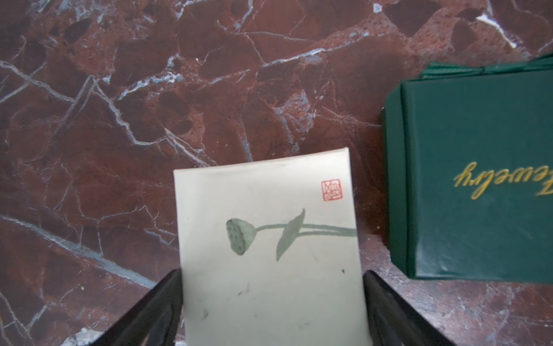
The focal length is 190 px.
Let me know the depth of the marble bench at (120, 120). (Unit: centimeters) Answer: 15.2 cm
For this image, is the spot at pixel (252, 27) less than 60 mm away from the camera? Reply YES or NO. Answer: NO
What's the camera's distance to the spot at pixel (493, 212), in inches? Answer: 3.2 in
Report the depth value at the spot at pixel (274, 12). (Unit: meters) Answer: 0.136 m
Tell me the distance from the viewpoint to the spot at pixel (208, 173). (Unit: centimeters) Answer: 9.1 cm
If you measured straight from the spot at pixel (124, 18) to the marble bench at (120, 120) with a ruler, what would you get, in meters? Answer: 0.077 m
